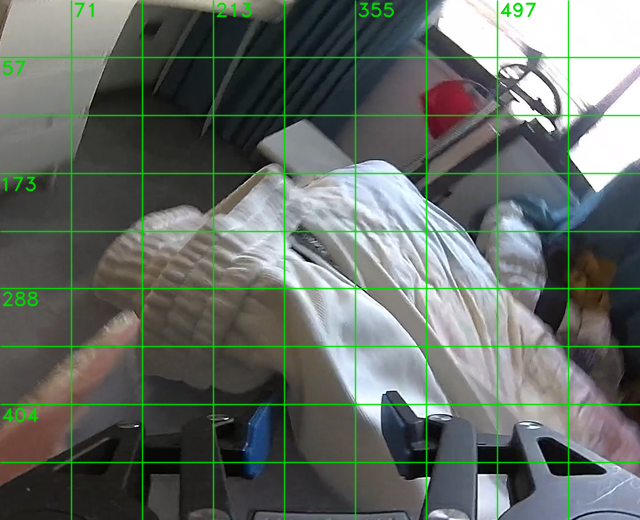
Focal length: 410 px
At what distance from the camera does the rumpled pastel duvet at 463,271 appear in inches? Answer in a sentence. Seen from the camera, the rumpled pastel duvet at 463,271 lies at a depth of 23.7 inches.
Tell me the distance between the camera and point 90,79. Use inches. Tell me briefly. The camera sees point 90,79 at a depth of 35.4 inches.
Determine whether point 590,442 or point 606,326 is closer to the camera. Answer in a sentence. Between point 590,442 and point 606,326, the lens is nearest to point 590,442.
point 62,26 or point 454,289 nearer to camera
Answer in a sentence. When point 62,26 and point 454,289 are compared by distance to the camera, the closer is point 454,289.
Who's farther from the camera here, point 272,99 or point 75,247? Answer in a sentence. Between point 272,99 and point 75,247, the more distant from the lens is point 272,99.
